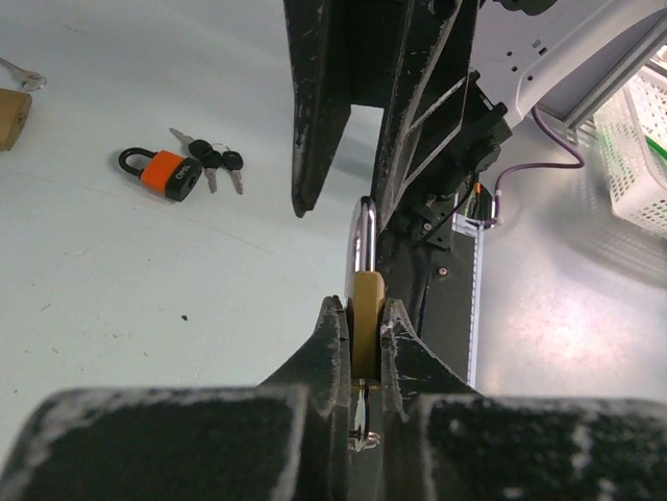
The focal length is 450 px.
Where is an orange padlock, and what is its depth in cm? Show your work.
Pixel: (171, 172)
Edge pixels: (124, 150), (194, 185)
Size in the image = sqrt((194 - 124)**2 + (185 - 150)**2) = 78 px
Physical size ~ 7.6 cm
Depth = focal length * physical size / size in the image = 450 * 7.6 / 78 = 43.8 cm
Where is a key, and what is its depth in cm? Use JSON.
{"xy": [32, 80], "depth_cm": 44.7}
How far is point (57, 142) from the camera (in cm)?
42.5
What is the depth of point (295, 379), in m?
0.081
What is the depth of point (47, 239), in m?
0.377
